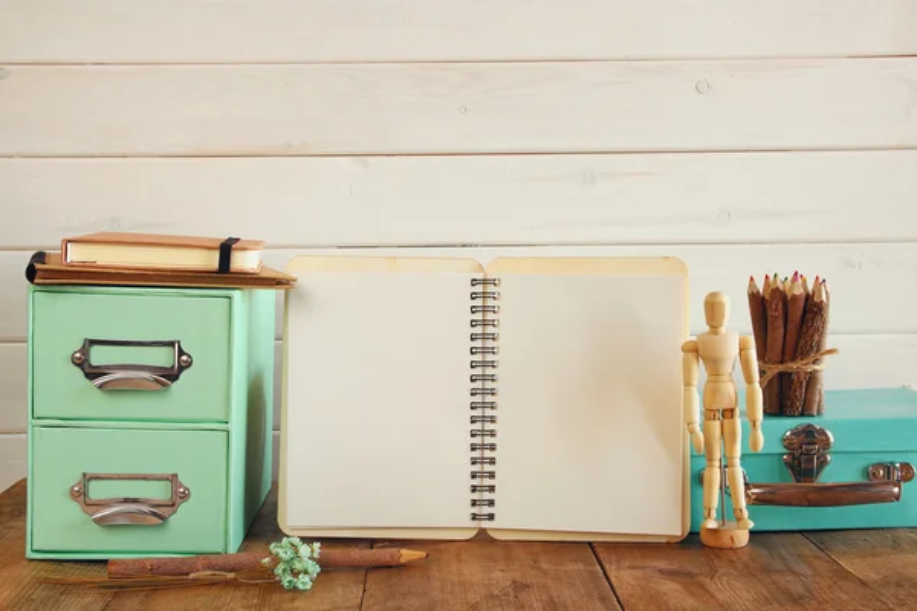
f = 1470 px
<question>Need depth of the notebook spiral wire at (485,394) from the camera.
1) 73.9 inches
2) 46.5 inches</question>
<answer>2</answer>
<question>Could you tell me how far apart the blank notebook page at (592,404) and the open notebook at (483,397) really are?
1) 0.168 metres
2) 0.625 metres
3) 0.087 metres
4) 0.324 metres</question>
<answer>3</answer>
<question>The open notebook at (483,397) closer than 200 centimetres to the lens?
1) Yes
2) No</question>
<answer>1</answer>
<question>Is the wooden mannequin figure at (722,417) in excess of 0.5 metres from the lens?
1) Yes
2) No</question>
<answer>1</answer>
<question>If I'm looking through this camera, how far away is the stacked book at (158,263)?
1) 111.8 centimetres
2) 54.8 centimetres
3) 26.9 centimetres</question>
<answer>1</answer>
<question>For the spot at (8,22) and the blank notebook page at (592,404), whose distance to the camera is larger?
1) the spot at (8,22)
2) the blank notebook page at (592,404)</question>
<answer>1</answer>
